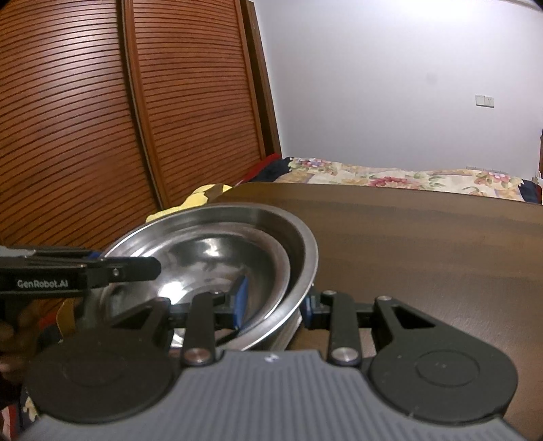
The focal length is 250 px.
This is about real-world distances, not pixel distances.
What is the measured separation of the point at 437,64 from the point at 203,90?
173.2 cm

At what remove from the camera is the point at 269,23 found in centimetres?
181.6

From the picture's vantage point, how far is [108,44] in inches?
22.76

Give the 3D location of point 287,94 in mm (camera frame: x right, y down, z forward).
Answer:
(142, -1192, 2125)

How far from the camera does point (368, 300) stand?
0.639 ft

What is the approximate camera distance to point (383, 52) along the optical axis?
1.513 meters

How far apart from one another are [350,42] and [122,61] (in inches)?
69.45

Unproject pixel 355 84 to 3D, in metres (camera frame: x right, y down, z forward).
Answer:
(0.690, -1.139, 1.769)

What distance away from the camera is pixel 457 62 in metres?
1.221

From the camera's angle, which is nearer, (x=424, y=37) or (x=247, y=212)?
(x=247, y=212)

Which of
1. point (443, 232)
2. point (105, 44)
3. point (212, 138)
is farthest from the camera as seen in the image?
point (212, 138)

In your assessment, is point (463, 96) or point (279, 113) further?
point (279, 113)

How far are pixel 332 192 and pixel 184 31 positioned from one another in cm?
98.1

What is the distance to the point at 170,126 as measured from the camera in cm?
87.5

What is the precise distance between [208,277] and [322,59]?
2213 millimetres

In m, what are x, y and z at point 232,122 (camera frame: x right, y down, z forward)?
(-0.197, -0.489, 1.161)

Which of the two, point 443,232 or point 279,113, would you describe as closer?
point 443,232

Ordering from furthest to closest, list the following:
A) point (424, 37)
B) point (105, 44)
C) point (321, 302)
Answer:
point (424, 37) > point (105, 44) > point (321, 302)

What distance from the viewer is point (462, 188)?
92.7 cm

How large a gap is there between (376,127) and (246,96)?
3.928ft

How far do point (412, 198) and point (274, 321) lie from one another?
33.5 centimetres

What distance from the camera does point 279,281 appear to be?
0.138 metres

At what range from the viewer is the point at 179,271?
0.189 m
